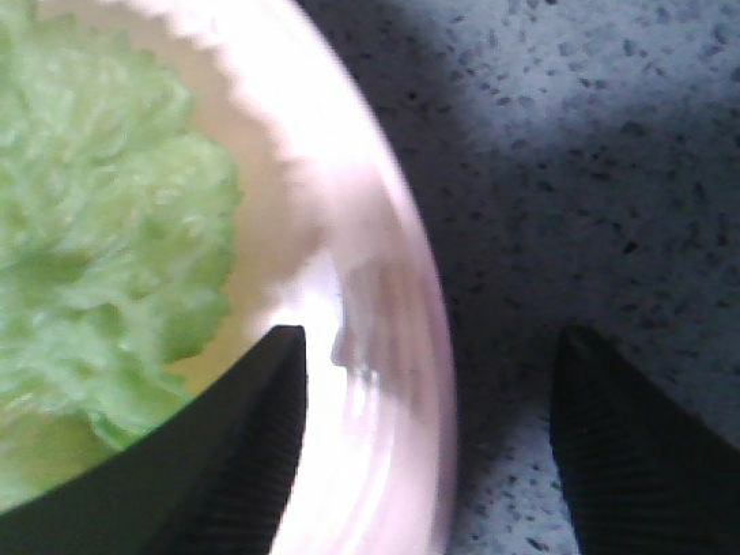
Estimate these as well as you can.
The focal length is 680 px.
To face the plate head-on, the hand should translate 20 millimeters to the left and 15 millimeters up.
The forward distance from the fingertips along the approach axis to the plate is 20 millimeters.
